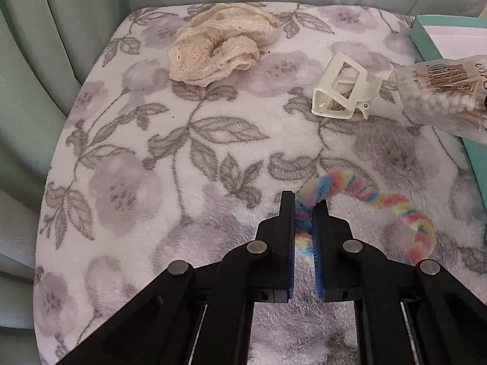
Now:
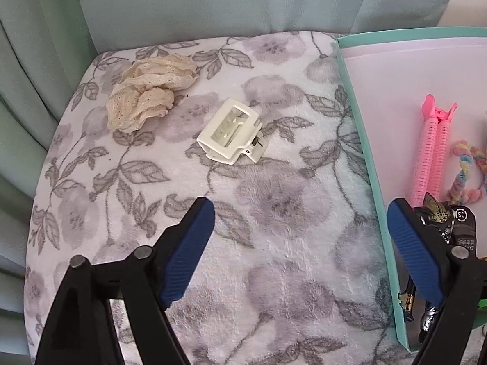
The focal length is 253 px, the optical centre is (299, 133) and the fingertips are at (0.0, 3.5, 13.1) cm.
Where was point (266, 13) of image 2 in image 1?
out of view
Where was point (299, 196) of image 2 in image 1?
[413, 151]
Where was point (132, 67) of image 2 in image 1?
[205, 14]
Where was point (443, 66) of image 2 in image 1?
out of view
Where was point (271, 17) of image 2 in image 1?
out of view
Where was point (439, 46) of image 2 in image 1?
out of view
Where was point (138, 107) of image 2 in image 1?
[226, 53]
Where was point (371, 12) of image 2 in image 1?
[433, 0]
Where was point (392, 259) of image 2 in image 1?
out of view
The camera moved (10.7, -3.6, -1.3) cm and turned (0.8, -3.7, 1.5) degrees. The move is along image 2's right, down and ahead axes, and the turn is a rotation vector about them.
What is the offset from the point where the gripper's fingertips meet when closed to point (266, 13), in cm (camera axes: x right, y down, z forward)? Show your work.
Match in image 1: out of view, so can't triangulate
Depth by eye ~ 28.5 cm
Right of the camera ~ -4.0 cm
Down from the camera ~ -14.9 cm
From the fingertips = (right, down, depth) - fingertips = (-4.0, -14.9, 28.5) - (0.0, 3.5, 13.1) = (-4.0, -18.4, 15.4) cm
Between the fingers? no
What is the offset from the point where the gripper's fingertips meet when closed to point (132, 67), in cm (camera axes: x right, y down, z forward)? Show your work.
Match in image 1: (205, 14)
Lens distortion: too large to triangulate
Depth by eye ~ 22.0 cm
Right of the camera ~ -17.8 cm
Down from the camera ~ -7.1 cm
From the fingertips = (right, down, depth) - fingertips = (-17.8, -7.1, 22.0) - (0.0, 3.5, 13.1) = (-17.8, -10.6, 8.9) cm
Between the fingers? no
